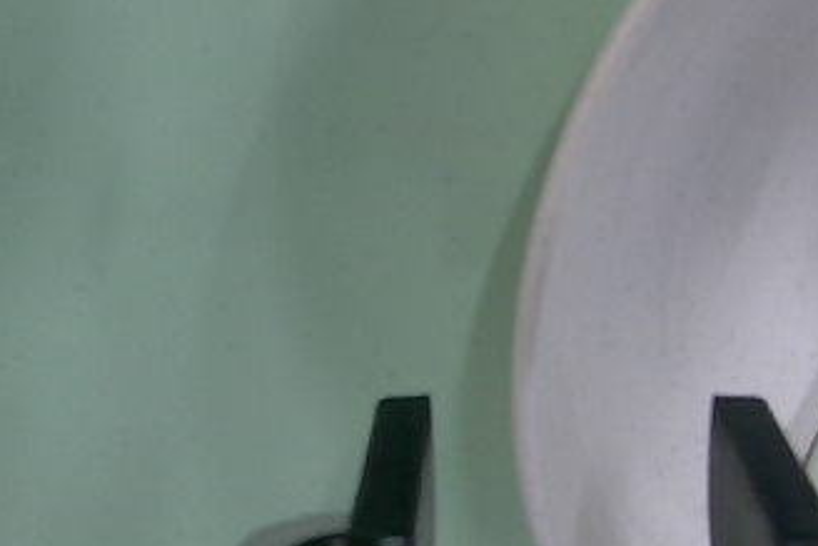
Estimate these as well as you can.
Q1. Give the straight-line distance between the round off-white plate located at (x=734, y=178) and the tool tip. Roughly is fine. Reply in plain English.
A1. The fingertips are 68 mm from the round off-white plate.

